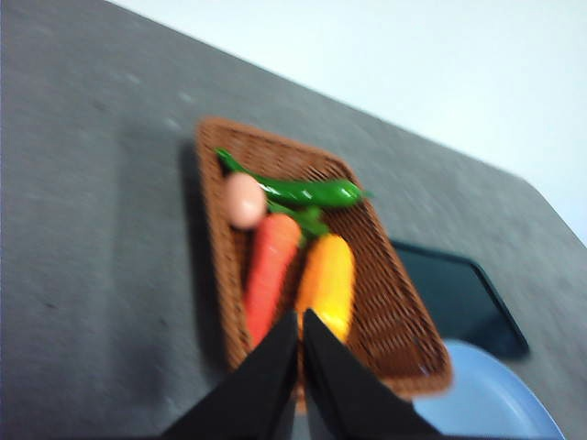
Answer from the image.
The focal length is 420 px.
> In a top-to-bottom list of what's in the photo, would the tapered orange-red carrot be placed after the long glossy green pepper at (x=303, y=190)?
yes
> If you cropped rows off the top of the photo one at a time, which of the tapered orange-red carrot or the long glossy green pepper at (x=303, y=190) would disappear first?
the long glossy green pepper
